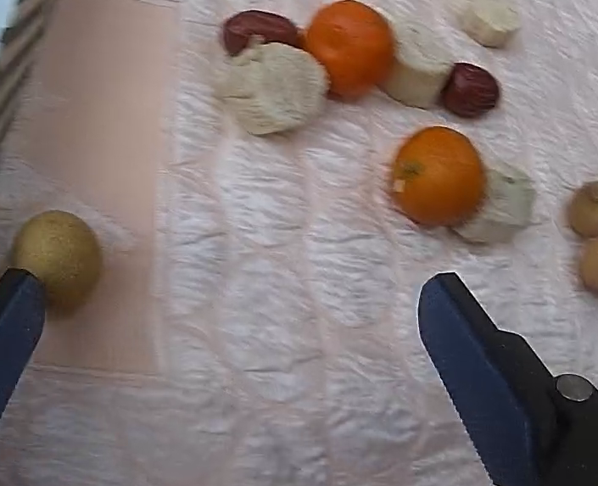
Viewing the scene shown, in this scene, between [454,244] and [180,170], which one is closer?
[180,170]

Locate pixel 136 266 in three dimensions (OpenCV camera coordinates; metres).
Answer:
(-0.045, 0.007, 0.141)

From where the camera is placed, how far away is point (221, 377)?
139 millimetres

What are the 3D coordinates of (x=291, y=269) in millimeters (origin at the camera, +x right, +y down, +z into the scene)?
(-2, 8, 158)

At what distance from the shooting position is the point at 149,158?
0.153 metres

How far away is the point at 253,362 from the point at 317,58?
0.333 feet

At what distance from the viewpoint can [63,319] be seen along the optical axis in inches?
5.08

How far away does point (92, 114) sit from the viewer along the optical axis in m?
0.151

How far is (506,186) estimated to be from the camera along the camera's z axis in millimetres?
168

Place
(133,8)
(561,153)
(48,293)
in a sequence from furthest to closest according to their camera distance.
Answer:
(561,153) → (133,8) → (48,293)

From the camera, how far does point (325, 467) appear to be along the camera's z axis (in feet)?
0.460

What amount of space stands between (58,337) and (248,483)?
6.4cm

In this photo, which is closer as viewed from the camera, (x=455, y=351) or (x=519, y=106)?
(x=455, y=351)

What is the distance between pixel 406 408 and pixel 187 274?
0.257 ft

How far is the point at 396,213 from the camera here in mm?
179

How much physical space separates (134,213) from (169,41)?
0.068m

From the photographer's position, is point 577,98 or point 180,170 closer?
point 180,170

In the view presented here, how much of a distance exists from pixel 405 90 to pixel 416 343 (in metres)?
0.095

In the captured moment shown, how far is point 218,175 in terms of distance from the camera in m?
0.160

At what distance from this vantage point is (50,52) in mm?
152

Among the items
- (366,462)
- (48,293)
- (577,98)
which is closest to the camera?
(48,293)

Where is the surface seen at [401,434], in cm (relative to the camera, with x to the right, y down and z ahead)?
(3.2, 5.9, 15.1)
